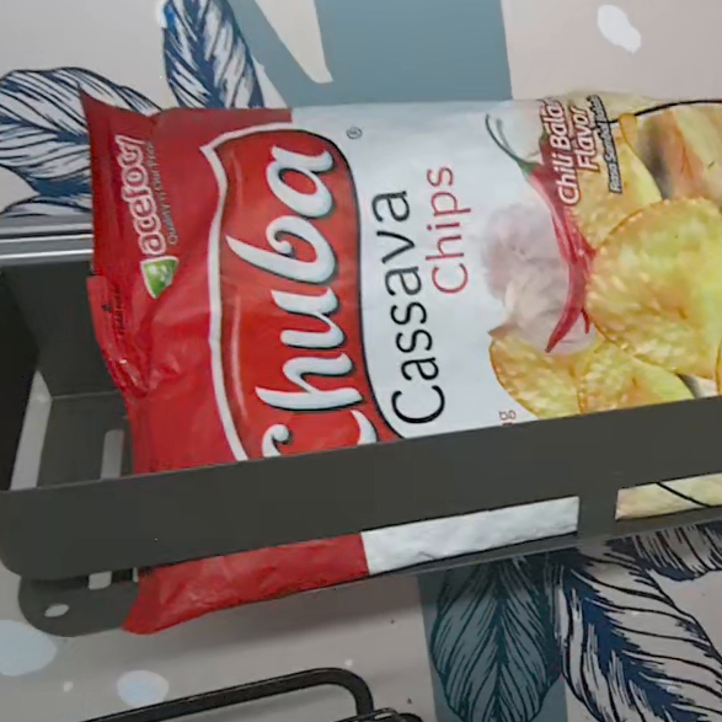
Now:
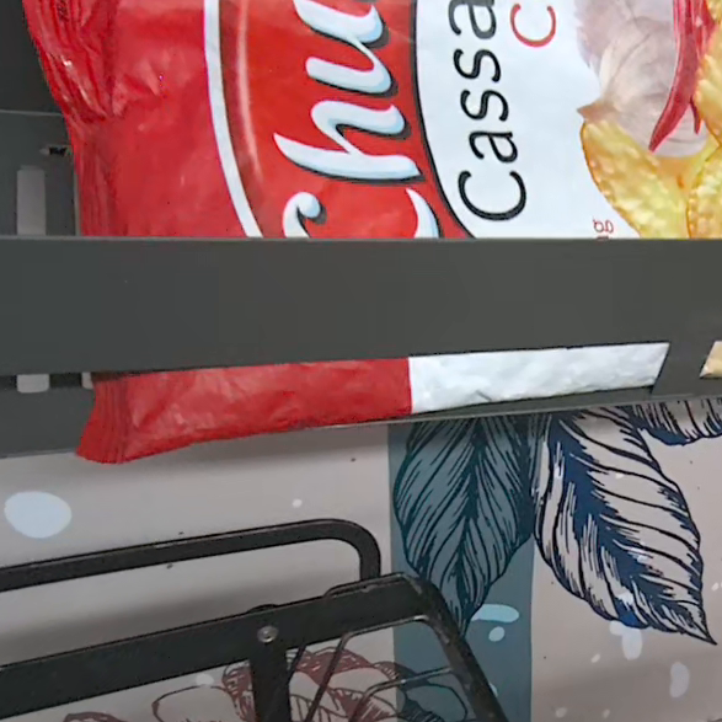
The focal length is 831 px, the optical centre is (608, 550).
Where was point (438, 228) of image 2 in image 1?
[375, 435]
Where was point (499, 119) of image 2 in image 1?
[425, 349]
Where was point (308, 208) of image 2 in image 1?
[279, 435]
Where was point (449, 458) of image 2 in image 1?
[476, 611]
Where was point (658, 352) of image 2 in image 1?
[571, 504]
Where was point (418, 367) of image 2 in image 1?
[370, 538]
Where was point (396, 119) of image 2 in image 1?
[346, 363]
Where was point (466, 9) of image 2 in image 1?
[398, 277]
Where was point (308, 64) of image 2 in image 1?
[282, 335]
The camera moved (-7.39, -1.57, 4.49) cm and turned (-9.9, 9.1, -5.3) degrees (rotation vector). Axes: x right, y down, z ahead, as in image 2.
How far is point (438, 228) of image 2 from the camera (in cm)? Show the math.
In image 1: (375, 435)
Lens distortion: small, but non-square pixels can throw off triangulation
Depth ≈ 21.4 cm
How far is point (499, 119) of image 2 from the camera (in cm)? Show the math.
In image 1: (425, 349)
Lens distortion: small, but non-square pixels can throw off triangulation
Depth ≈ 22.7 cm
